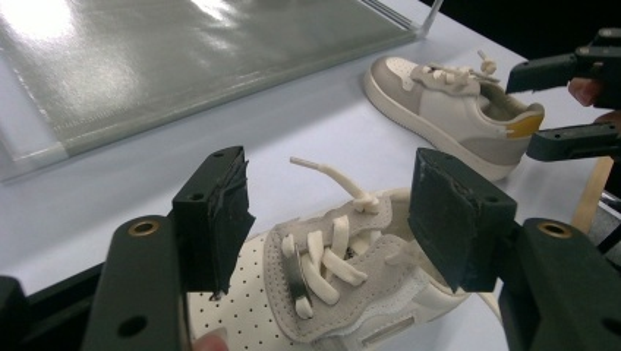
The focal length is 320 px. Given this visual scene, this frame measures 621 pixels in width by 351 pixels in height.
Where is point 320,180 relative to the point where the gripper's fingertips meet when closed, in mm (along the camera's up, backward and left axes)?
(-8, -130, -2)

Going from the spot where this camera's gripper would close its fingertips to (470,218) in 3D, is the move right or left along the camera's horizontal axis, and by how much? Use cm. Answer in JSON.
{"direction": "right", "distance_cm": 3.5}

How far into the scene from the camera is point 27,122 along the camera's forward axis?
210 mm

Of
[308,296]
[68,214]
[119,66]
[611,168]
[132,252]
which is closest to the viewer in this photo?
[132,252]

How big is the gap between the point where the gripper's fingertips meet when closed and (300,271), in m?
0.052

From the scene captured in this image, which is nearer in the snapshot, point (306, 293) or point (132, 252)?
point (132, 252)

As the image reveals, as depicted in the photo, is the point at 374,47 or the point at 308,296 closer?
the point at 308,296

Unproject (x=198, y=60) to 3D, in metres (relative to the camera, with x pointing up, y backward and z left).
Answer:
(0.107, -0.294, 0.104)

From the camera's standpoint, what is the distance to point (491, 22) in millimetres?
619

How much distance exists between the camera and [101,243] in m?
0.174

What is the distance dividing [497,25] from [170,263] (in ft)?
2.463

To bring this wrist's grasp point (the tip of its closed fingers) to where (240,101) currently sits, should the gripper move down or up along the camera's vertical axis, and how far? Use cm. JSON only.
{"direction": "up", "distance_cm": 6.0}

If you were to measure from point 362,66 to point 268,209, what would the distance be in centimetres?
22.6

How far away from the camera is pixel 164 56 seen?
28.8cm

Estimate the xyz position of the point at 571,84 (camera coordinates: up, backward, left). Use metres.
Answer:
(0.071, -0.242, -0.201)

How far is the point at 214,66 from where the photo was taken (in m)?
0.295

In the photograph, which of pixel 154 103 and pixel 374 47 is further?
pixel 374 47

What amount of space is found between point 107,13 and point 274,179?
0.250 m

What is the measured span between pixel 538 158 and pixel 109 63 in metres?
0.333

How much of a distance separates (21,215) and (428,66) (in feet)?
1.016

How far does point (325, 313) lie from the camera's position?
12.5cm

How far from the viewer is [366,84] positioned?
0.319 m

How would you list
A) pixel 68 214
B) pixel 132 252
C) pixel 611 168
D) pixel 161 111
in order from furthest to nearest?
pixel 611 168 → pixel 161 111 → pixel 68 214 → pixel 132 252

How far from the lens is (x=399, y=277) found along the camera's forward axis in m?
0.127

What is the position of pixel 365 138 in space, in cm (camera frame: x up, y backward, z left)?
(3.3, -28.1, -4.8)

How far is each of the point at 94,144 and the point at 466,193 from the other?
224 millimetres

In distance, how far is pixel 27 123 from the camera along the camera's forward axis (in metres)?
0.209
